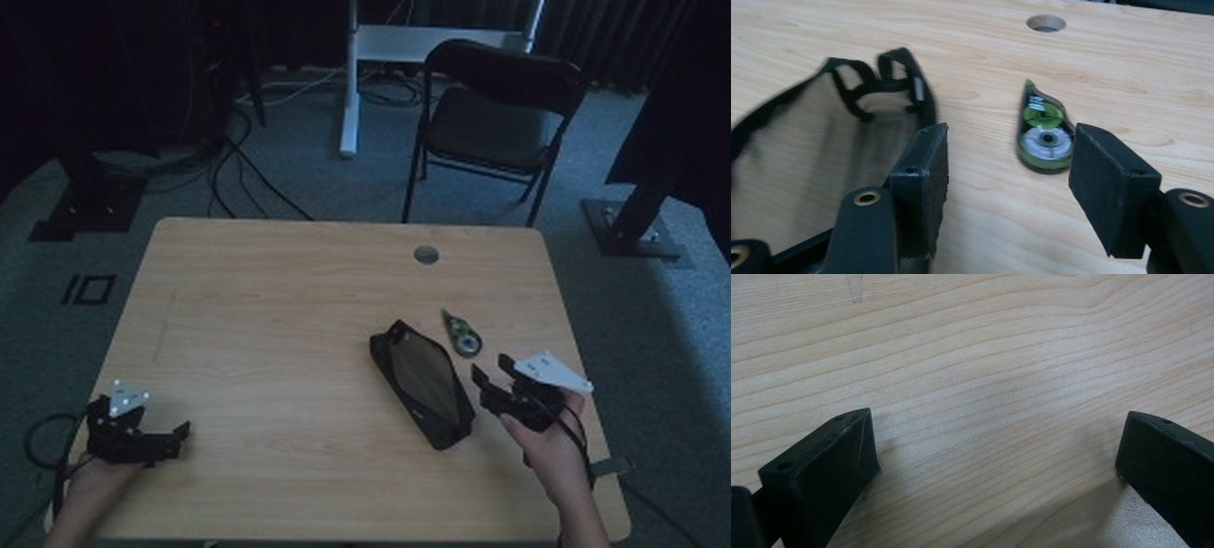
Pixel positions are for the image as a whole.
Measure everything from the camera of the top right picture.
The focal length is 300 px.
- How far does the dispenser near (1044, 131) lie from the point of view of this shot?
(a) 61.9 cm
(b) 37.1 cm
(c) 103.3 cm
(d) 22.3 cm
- d
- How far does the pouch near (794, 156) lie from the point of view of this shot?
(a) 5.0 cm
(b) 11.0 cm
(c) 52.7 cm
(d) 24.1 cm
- d
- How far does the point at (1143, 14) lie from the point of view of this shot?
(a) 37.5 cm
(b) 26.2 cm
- a
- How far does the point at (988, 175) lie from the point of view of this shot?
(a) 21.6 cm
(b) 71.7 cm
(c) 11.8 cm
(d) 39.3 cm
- a
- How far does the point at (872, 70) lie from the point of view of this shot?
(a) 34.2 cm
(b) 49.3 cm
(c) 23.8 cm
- c
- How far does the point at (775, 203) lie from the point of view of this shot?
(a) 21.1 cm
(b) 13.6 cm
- a
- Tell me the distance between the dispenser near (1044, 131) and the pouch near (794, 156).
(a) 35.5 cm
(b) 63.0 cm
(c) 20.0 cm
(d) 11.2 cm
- c
